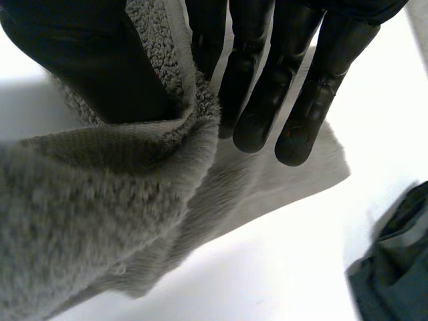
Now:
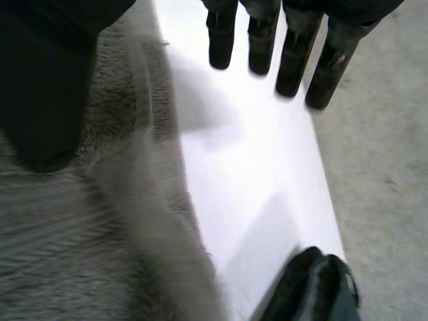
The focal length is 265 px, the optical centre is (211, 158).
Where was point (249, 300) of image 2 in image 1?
[375, 210]
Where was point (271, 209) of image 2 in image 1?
[388, 148]
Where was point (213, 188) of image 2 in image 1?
[343, 125]
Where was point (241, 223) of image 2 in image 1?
[365, 153]
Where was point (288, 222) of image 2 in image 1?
[405, 161]
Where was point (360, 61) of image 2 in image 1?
out of view
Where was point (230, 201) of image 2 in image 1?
[355, 136]
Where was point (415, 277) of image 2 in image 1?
out of view
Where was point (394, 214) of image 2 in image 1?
out of view
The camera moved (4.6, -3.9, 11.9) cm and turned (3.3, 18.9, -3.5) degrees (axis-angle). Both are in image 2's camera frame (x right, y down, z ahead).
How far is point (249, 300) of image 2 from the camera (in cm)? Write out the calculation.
Match in image 1: (375, 210)
Lens distortion: small
Without the rotation = (375, 210) rotated by (-3.3, -18.9, 3.5) degrees = (269, 225)
Parallax in y = 225 - 300 = -75 px
Pixels from centre = 225 - 158 = 67 px
Depth = (focal length * move down - pixels from centre * move ahead) / parallax = (265 * (-3.9) - 67 * 11.9) / (-75) = (-1033.5 - 797.3) / (-75) = -1830.8 / (-75) = 24.4 cm
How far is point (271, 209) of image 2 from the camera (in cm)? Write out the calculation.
Match in image 1: (388, 148)
Lens distortion: small
Without the rotation = (388, 148) rotated by (-3.3, -18.9, 3.5) degrees = (281, 171)
Parallax in y = 171 - 209 = -38 px
Pixels from centre = 171 - 158 = 13 px
Depth = (focal length * move down - pixels from centre * move ahead) / parallax = (265 * (-3.9) - 13 * 11.9) / (-38) = (-1033.5 - 154.7) / (-38) = -1188.2 / (-38) = 31.3 cm
